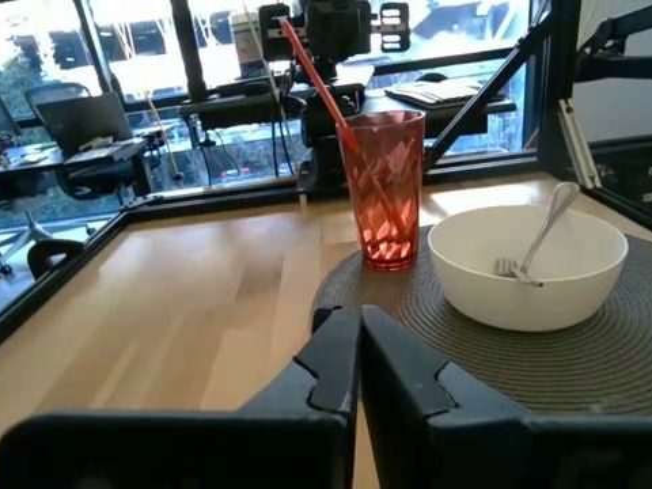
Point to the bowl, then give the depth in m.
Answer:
(524, 304), 0.332 m

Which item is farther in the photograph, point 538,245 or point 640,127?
point 640,127

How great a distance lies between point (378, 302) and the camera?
1.394 ft

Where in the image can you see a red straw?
(325, 95)

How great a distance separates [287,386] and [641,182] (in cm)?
89.0

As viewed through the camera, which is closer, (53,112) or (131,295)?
(131,295)

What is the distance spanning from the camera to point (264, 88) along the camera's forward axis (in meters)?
1.091

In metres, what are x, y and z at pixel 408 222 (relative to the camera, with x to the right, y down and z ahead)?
(0.086, -0.024, 0.465)

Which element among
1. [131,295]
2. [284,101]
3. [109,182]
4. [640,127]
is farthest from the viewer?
[109,182]

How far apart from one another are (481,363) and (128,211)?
2.205ft

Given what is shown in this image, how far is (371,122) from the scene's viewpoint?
486 millimetres

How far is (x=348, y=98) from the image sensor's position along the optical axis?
2.358ft

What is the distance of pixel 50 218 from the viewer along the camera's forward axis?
10.792 feet

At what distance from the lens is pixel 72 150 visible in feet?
6.980

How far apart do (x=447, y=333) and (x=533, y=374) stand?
7.4 cm

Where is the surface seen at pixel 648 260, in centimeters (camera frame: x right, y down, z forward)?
(31.8, 1.5, 43.5)

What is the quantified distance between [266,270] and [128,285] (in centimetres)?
17.6

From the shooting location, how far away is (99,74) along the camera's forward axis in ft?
10.264

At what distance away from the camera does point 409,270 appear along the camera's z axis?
476 millimetres
